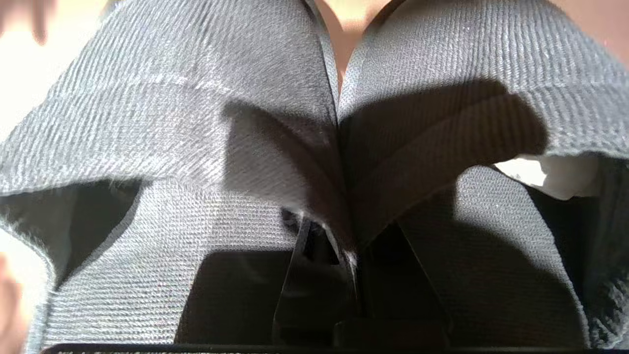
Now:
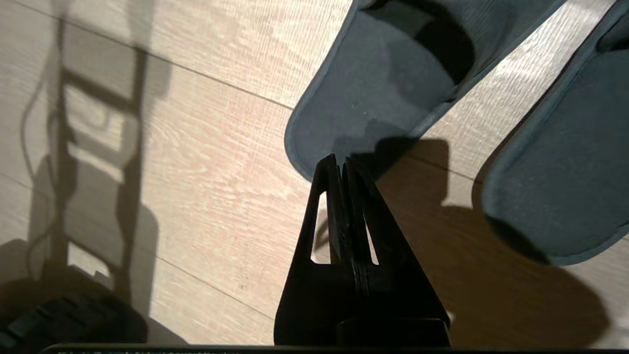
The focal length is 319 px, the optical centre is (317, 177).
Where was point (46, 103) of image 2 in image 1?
out of view
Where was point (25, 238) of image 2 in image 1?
out of view
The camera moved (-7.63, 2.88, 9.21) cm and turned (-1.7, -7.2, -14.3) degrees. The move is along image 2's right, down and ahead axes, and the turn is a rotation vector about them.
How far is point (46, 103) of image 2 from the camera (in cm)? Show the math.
In image 1: out of view, so can't triangulate
Depth by eye ≈ 32.0 cm
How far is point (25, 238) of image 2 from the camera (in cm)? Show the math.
In image 1: out of view, so can't triangulate
Depth by eye ≈ 38.9 cm
